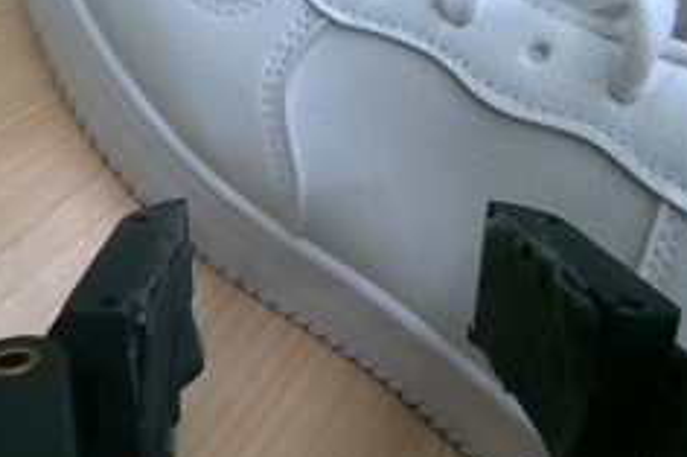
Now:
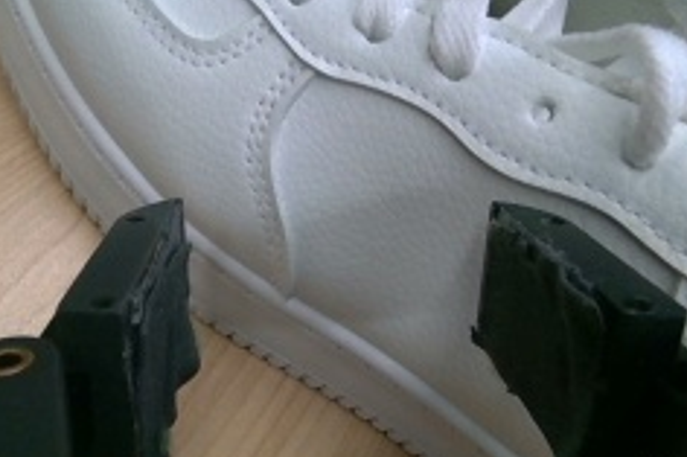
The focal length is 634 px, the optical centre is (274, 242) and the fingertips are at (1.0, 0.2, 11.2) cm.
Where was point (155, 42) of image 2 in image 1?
out of view
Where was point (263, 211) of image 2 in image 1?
[276, 150]
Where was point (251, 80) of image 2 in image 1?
[270, 27]
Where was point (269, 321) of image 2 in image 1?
[277, 263]
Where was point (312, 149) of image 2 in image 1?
[324, 92]
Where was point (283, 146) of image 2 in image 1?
[297, 89]
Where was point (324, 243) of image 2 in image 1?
[332, 181]
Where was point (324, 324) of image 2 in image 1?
[330, 264]
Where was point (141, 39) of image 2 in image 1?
out of view
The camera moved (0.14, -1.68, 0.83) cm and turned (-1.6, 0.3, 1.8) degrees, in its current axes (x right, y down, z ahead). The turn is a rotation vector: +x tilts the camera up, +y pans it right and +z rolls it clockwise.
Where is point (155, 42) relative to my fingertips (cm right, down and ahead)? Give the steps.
In image 1: out of view, so can't triangulate
Depth ≈ 12.7 cm
Right of the camera = (x - centre x) × depth / focal length = (155 - 274) × 12.7 / 634 = -2.4 cm
Down from the camera = (y - centre y) × depth / focal length = (42 - 242) × 12.7 / 634 = -4.0 cm
From the fingertips = (right, down, depth) - fingertips = (-2.4, -4.0, 12.7) - (1.0, 0.2, 11.2) = (-3.4, -4.2, 1.5) cm
If I closed now, would that point be between the fingertips? no
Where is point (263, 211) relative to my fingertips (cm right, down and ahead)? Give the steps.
In image 1: (276, 150)
Lens distortion: small
With the camera's turn undone = (276, 150) rotated by (1.6, -0.3, -1.8) degrees = (269, 132)
Disparity in y = 132 - 211 = -79 px
Pixels from centre = 132 - 242 = -110 px
Depth = (focal length × move down - pixels from centre × move ahead) / disparity = (634 × (-1.68) - (-110) × 0.83) / (-79) = (-1065.12 - (-91.3)) / (-79) = -973.82 / (-79) = 12.3 cm
Right of the camera = (x - centre x) × depth / focal length = (263 - 274) × 12.3 / 634 = -0.2 cm
Down from the camera = (y - centre y) × depth / focal length = (211 - 242) × 12.3 / 634 = -0.6 cm
From the fingertips = (right, down, depth) - fingertips = (-0.2, -0.6, 12.3) - (1.0, 0.2, 11.2) = (-1.2, -0.8, 1.1) cm
If I closed now, would that point be between the fingertips? maybe
